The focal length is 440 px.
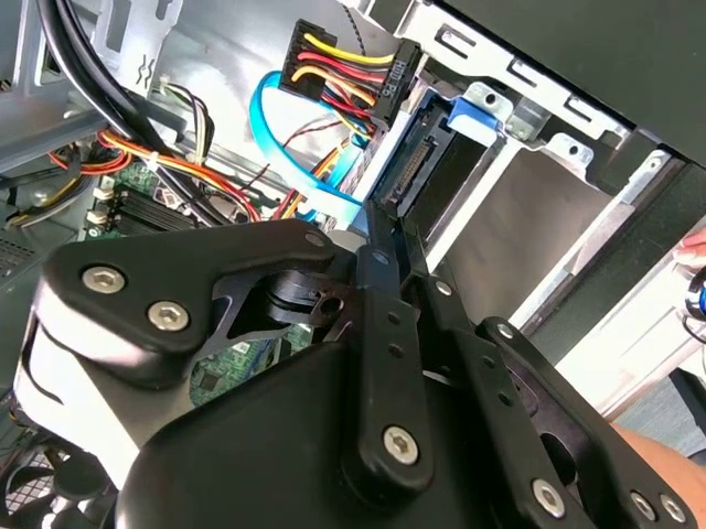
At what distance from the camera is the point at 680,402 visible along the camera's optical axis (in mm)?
1553

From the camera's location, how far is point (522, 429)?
79 millimetres

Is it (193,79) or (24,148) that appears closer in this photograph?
(24,148)

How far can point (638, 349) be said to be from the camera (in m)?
0.393

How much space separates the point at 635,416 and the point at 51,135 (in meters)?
1.926

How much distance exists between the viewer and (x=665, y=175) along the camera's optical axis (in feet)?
0.469

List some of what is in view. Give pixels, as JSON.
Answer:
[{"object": "blue flat cable", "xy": [296, 168]}]

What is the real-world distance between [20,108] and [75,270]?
177 millimetres

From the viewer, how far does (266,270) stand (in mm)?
99

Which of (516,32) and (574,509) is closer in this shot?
(574,509)

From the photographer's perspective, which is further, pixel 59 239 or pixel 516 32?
pixel 59 239

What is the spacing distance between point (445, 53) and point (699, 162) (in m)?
0.088

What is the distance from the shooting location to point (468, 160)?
16.1 cm

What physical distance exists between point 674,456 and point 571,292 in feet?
1.089

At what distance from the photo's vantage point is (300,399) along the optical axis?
0.245 ft

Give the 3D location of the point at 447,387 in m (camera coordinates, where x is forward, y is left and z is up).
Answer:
(0.093, -0.020, -0.027)

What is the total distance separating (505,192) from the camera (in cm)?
27.6

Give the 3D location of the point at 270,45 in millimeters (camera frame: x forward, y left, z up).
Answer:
(278, 52, 139)
